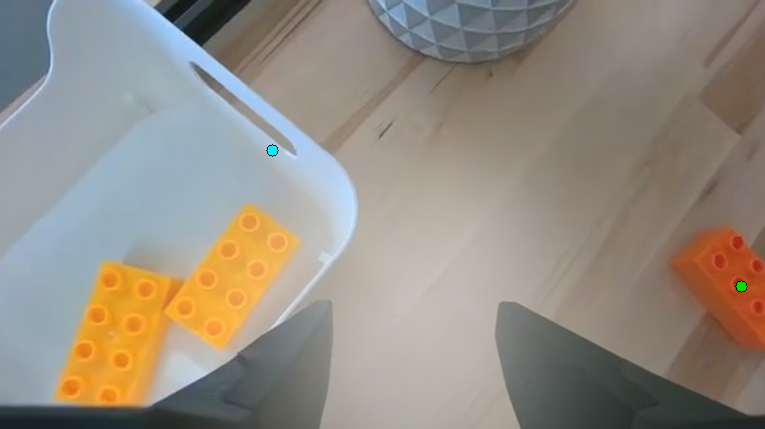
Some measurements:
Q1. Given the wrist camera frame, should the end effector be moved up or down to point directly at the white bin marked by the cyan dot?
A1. Up.

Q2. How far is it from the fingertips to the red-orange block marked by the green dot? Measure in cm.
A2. Approx. 22.6 cm.

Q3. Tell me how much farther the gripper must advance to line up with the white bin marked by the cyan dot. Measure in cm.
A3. Approx. 11.4 cm.

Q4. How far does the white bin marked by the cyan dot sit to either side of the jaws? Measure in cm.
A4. Left by 6.2 cm.

